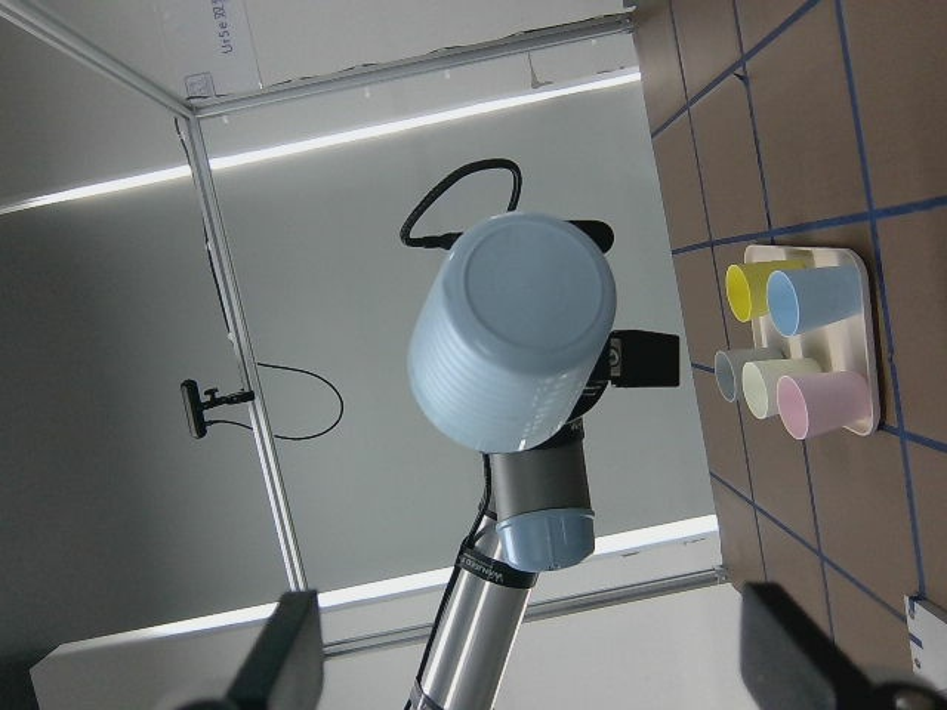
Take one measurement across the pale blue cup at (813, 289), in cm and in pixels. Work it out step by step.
Actual size ≈ 6.4 cm
Opposite edges: (812, 269), (817, 327)
Size in the image = sqrt((817 - 812)^2 + (327 - 269)^2) = 58 px
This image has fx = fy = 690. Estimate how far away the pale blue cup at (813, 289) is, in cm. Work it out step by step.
Distance = focal length * actual size / size in the image = 690 * 6.4 / 58 = 76.1 cm
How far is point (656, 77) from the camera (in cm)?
130.8
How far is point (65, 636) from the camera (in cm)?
227.7
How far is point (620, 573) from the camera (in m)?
1.812
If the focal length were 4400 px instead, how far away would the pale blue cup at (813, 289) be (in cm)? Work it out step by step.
Distance = focal length * actual size / size in the image = 4400 * 6.4 / 58 = 485.5 cm
